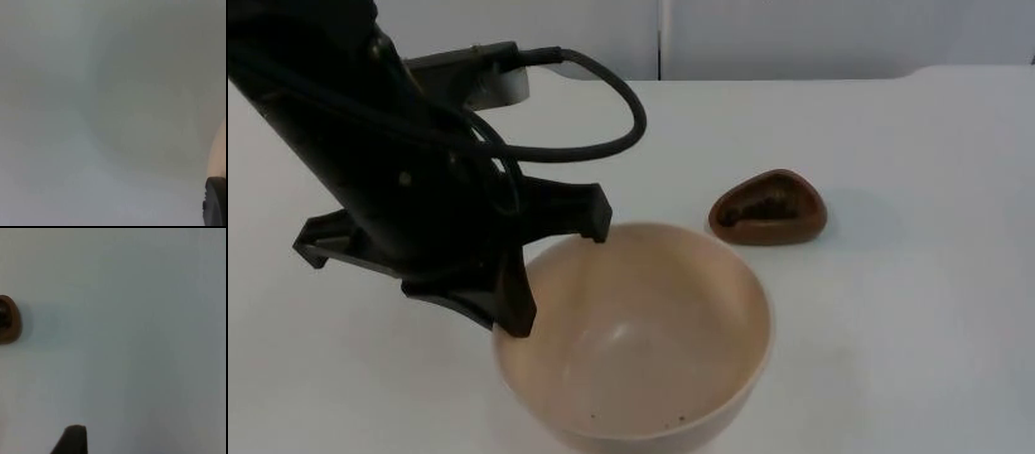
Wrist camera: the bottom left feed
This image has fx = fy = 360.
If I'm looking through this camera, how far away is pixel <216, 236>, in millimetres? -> 615 millimeters
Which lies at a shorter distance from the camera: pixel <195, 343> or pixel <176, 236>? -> pixel <195, 343>
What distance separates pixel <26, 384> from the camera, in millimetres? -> 491 millimeters
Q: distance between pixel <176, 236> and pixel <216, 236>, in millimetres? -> 65 millimeters
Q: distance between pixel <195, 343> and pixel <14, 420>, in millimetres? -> 269 millimeters
